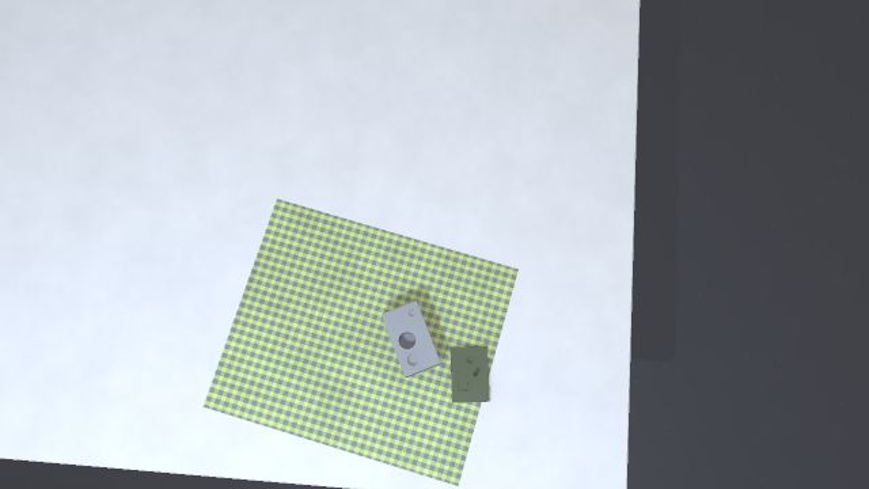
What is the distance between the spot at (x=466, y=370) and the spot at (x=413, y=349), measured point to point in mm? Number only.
95
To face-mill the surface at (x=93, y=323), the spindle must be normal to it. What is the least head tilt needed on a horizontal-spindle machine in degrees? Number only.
90
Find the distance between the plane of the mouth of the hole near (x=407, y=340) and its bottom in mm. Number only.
23
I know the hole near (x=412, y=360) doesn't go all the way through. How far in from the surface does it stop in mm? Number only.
7
